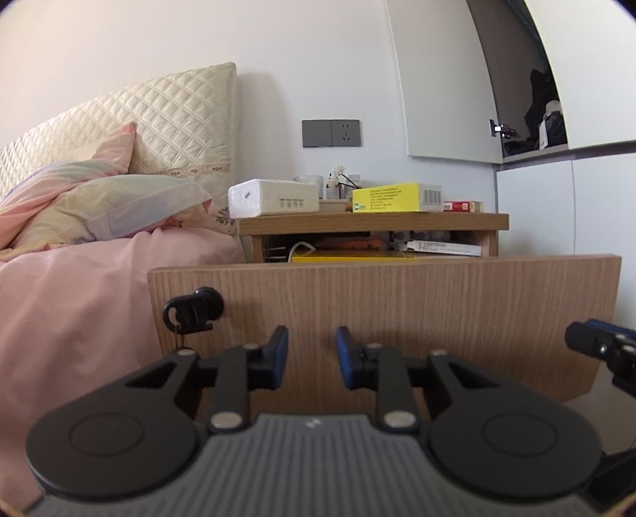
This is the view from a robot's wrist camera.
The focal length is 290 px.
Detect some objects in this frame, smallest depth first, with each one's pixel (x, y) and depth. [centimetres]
pillow: [105, 208], 35.8 cm
yellow box: [413, 197], 38.2 cm
wooden nightstand: [266, 232], 40.4 cm
white box: [420, 246], 44.0 cm
white tissue pack: [255, 197], 44.2 cm
red small box: [468, 206], 50.4 cm
white cabinet: [538, 200], 64.3 cm
quilted cream headboard: [184, 120], 66.9 cm
white figurine: [332, 189], 78.1 cm
white cabinet: [448, 100], 78.3 cm
gray wall socket: [344, 133], 82.4 cm

